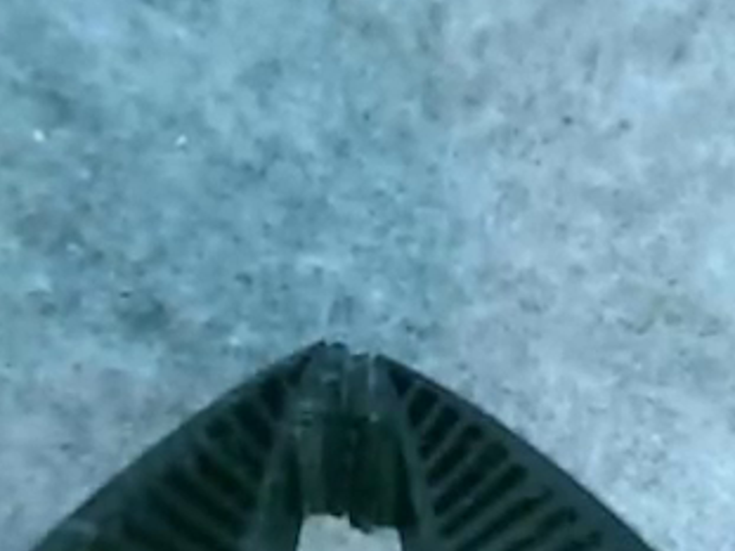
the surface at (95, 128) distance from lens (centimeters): 12
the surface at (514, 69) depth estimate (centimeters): 12
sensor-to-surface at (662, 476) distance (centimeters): 13
